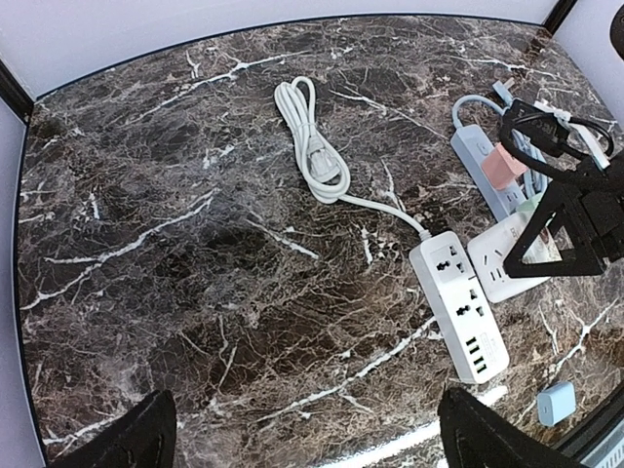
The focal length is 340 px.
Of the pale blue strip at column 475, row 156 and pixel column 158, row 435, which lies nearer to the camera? Pixel column 158, row 435
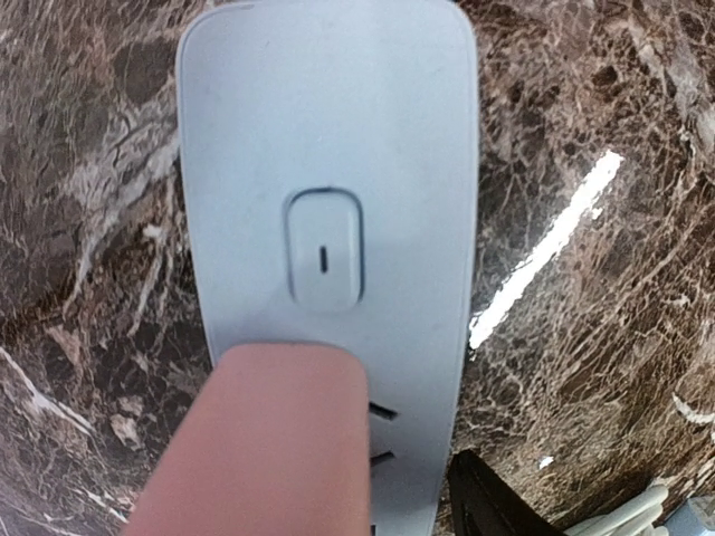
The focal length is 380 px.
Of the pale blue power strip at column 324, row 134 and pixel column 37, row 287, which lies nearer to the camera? The pale blue power strip at column 324, row 134
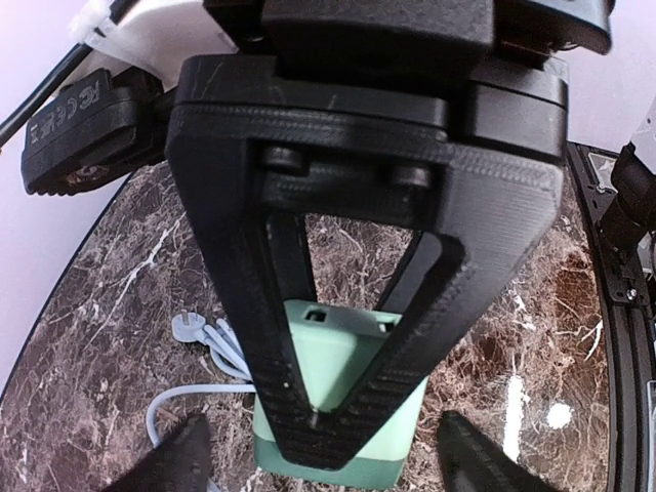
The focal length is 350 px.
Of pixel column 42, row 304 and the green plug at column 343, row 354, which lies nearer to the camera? The green plug at column 343, row 354
